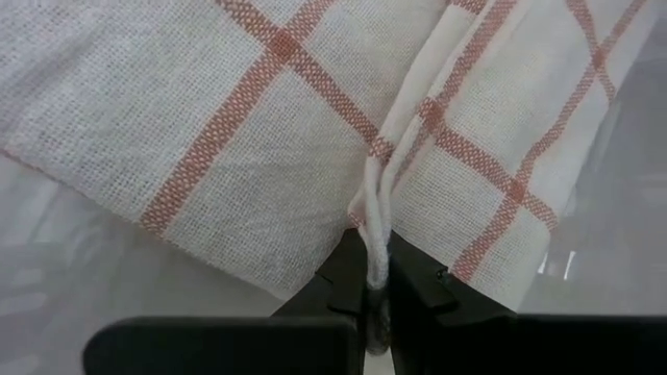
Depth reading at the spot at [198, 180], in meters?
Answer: About 0.088 m from the camera.
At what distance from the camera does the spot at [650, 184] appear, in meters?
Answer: Close to 0.212 m.
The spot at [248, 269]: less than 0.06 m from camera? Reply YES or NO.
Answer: NO
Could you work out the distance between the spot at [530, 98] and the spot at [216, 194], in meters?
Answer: Best guess: 0.117 m.
